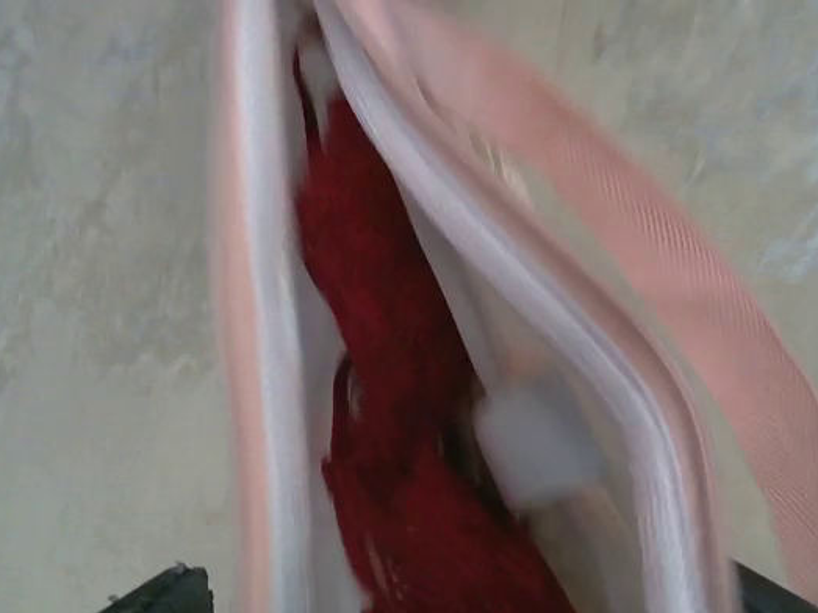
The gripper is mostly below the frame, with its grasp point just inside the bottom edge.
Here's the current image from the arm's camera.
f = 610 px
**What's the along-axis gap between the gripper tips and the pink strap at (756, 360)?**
Still 0.128 metres.

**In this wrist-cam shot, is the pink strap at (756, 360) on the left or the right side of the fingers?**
I'd say right.

